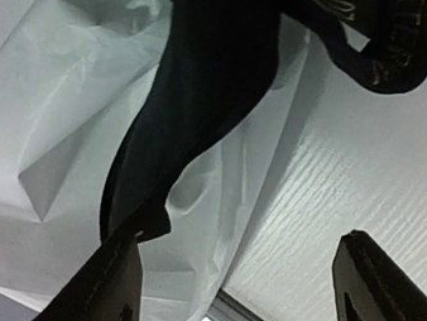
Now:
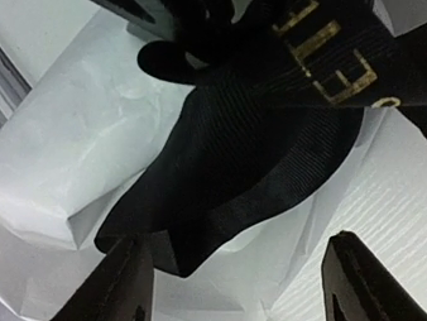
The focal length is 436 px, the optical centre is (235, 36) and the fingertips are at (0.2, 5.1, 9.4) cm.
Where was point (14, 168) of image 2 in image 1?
out of view
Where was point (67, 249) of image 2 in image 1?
[31, 221]
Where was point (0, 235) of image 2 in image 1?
out of view
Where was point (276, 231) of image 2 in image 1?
[214, 184]
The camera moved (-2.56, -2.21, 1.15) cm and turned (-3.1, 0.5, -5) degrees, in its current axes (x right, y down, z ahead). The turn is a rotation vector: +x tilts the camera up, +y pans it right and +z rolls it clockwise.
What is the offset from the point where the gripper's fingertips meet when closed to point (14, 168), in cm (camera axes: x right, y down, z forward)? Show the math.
In image 1: out of view, so can't triangulate
Depth: about 12.1 cm
Right of the camera: about -7.0 cm
Down from the camera: about 4.2 cm
From the fingertips = (right, down, depth) - fingertips = (-7.0, 4.2, 12.1) - (0.2, 5.1, 9.4) = (-7.2, -0.9, 2.7) cm
Is that point where the fingertips would close? no
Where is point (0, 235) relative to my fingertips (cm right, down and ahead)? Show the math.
In image 1: out of view, so can't triangulate
Depth: about 13.2 cm
Right of the camera: about -8.6 cm
Down from the camera: about 7.3 cm
From the fingertips = (right, down, depth) - fingertips = (-8.6, 7.3, 13.2) - (0.2, 5.1, 9.4) = (-8.8, 2.2, 3.8) cm
Is that point where the fingertips would close? no
